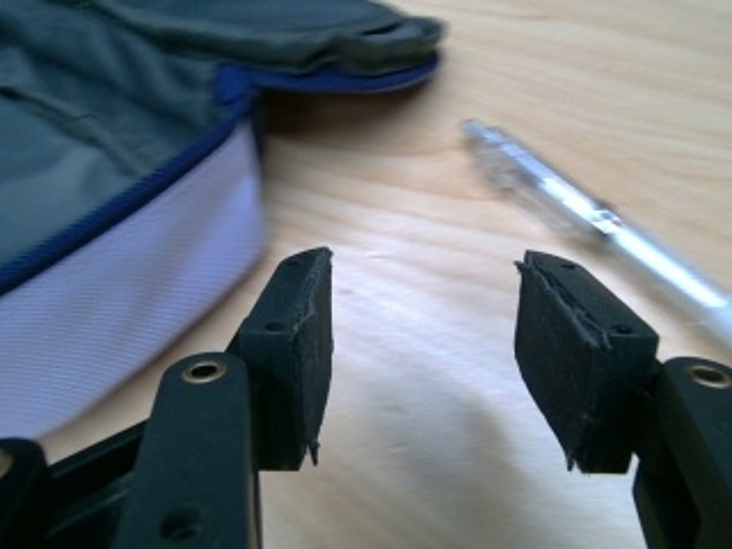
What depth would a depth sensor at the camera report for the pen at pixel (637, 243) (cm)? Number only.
13.7
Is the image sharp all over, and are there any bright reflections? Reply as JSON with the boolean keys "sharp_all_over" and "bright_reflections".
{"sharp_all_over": false, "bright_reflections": true}
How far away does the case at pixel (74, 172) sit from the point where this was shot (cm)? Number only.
17.0
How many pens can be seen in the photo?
There is one pen in the photo.
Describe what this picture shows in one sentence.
Two black gripper fingers reach over a light wood-grain surface, with a dark green and lavender fabric case with blue trim on the left and a shiny, clear or silvery pen on the right.
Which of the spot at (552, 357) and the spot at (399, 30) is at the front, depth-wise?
spot at (552, 357)
